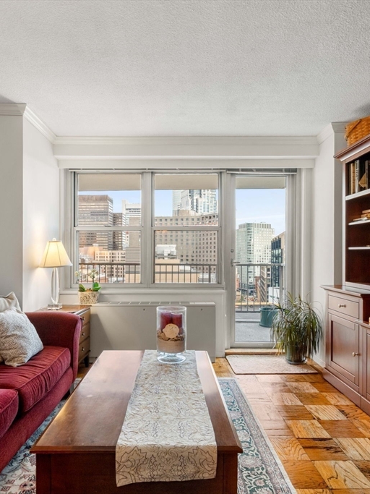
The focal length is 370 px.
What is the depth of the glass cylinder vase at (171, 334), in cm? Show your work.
Endpoints: (171, 305), (171, 363)
True size ≈ 33.9 cm
Apparent size = 363 - 305 = 58 px
Distance from the camera = focal length · true size / apparent size = 370 · 33.9 / 58 = 216.3 cm
